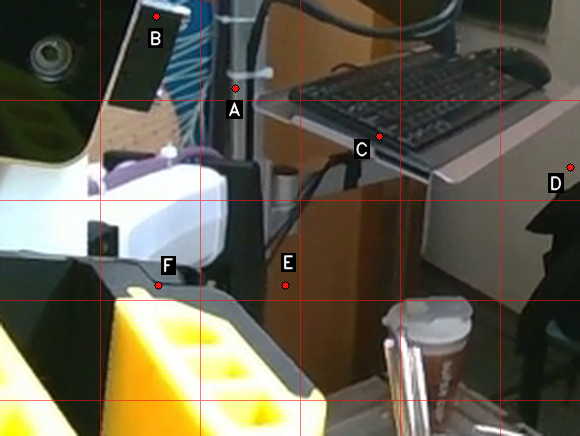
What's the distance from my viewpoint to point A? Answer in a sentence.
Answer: The range from the camera to point A is 29.4 inches.
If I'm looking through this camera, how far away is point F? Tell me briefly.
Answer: The depth at point F is 6.8 inches.
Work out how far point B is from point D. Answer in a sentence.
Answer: Going straight from point B to point D covers 95.7 inches.
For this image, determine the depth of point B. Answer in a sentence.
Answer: Relative to the camera, point B sits at a depth of 7.0 inches.
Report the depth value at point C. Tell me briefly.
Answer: The depth at point C is 27.3 inches.
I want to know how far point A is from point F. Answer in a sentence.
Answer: Between point A and point F, the distance is 23.1 inches.
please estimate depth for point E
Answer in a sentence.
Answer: The distance from the camera to point E is 45.5 inches.
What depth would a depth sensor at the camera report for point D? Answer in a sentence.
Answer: From the viewpoint of this photo, point D is 96.6 inches away.
